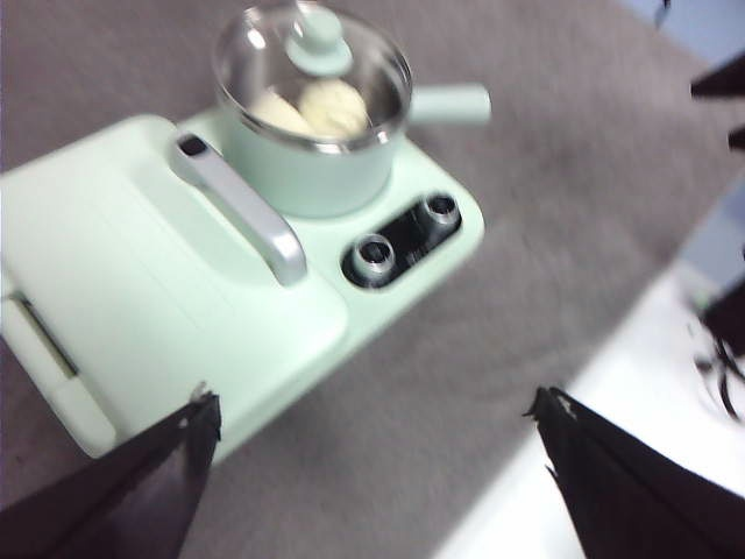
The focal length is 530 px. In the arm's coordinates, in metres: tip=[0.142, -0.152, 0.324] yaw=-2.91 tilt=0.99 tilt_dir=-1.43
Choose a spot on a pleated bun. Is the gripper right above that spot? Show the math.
Pleated bun: at (335, 106)
Where the gripper would land: below the image
Offset right in the image: about -0.017 m
Offset up in the image: about 0.319 m
Image right, in the arm's axes = (cos(yaw), sin(yaw)) = (cos(-2.91), sin(-2.91)) = (-0.973, -0.230)
Image up, in the arm's axes = (-sin(yaw), cos(yaw)) = (0.230, -0.973)
Move = offset right * image right + offset up * image up = -0.017 * (-0.973, -0.230) + 0.319 * (0.230, -0.973) = (0.090, -0.306) m
Goal = tip + move = (0.142, -0.152) + (0.090, -0.306) = (0.232, -0.458) m
Length of the move = sqrt(0.090^2 + (-0.306)^2) = 0.319 m
Lined up (within 0.02 m)? 0.319 >= 0.02, so no
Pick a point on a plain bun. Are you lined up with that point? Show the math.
Plain bun: at (279, 113)
Where the gripper would land: below the image
Offset right in the image: about -0.060 m
Offset up in the image: about 0.300 m
Image right, in the arm's axes = (cos(yaw), sin(yaw)) = (cos(-2.91), sin(-2.91)) = (-0.973, -0.230)
Image up, in the arm's axes = (-sin(yaw), cos(yaw)) = (0.230, -0.973)
Move = offset right * image right + offset up * image up = -0.060 * (-0.973, -0.230) + 0.300 * (0.230, -0.973) = (0.127, -0.278) m
Goal = tip + move = (0.142, -0.152) + (0.127, -0.278) = (0.269, -0.430) m
Length of the move = sqrt(0.127^2 + (-0.278)^2) = 0.306 m
Lined up (within 0.02 m)? 0.306 >= 0.02, so no
